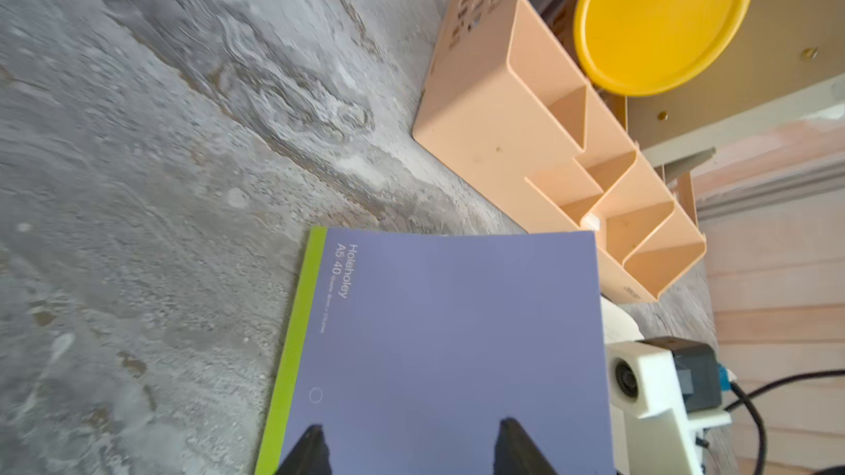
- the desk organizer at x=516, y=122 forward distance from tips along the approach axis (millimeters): 164
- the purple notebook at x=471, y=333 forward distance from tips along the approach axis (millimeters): 65
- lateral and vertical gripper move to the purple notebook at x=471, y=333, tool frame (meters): right 0.028, down 0.023
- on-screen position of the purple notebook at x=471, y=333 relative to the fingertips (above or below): above
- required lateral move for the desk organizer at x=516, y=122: right
